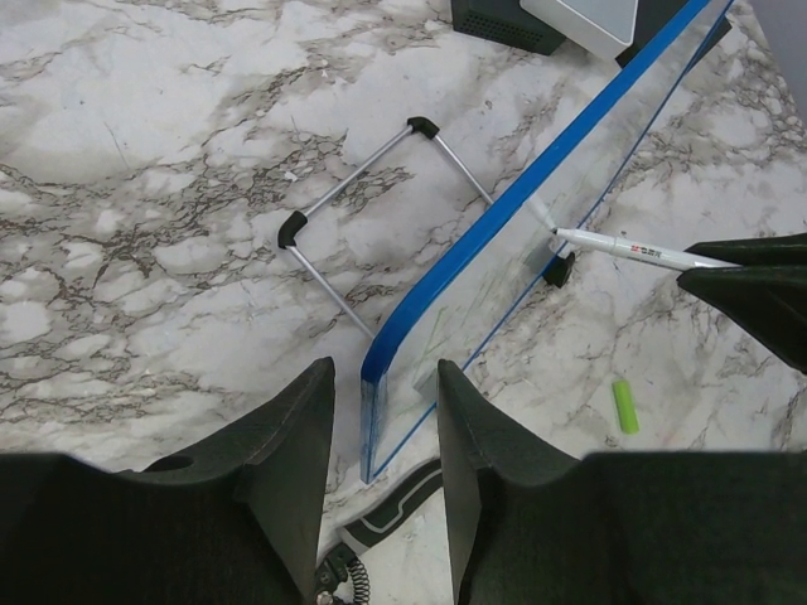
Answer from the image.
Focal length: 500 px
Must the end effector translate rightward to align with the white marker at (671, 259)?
yes
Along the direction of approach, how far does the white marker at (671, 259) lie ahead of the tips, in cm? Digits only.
9.7
